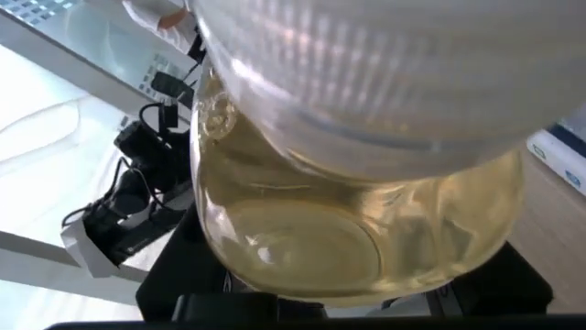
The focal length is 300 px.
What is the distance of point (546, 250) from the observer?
0.315 metres

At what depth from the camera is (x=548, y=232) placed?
1.050ft

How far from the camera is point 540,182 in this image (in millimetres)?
346

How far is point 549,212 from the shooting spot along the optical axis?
12.90 inches

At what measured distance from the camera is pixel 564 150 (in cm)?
31.8

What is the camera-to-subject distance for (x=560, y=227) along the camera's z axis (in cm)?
31.6
